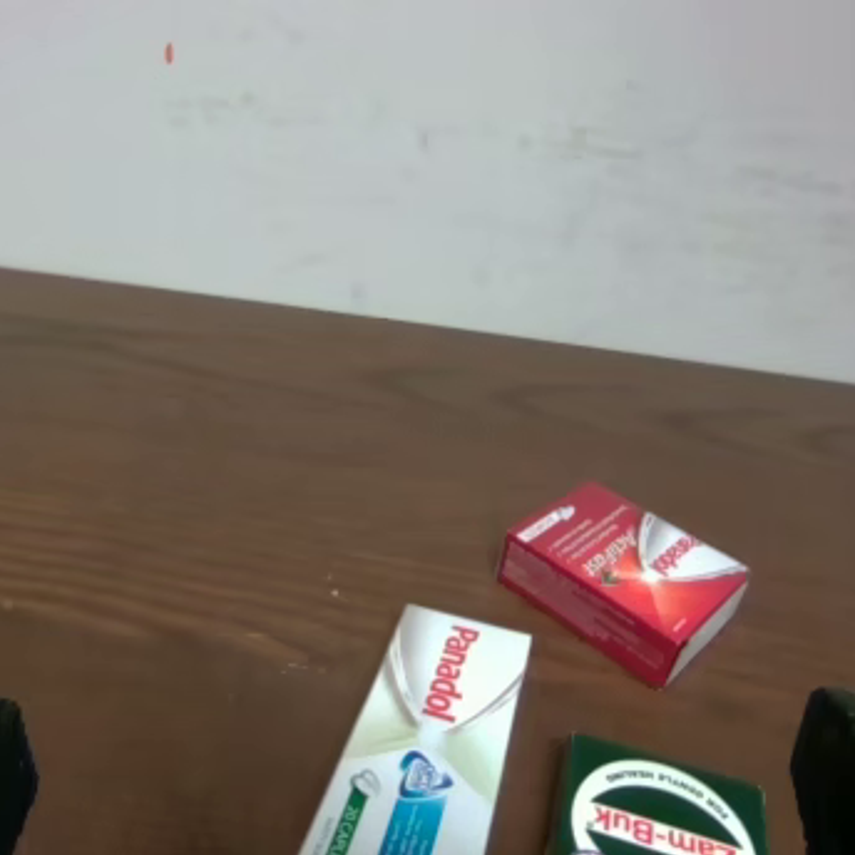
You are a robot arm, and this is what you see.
Query: How far must I push the gripper forward so the fingertips line up with the red Panadol box at pixel column 617, row 572?
Result: 0.213 m forward.
Query: In this picture, how far from the camera is the small dark green cardboard box at pixel column 654, row 818?
Result: It's about 0.249 m away.
Query: how much sideways and how much vertical for the gripper to target the small dark green cardboard box at pixel column 654, row 818
Result: Correction is 0.082 m right and 0.140 m down.
Query: Am I to the right of the red Panadol box at pixel column 617, row 572, meaning I should slide left? True or false?
Result: False
Query: How far are the gripper fingertips from the white Panadol box at pixel column 396, row 843?
Result: About 0.157 m.
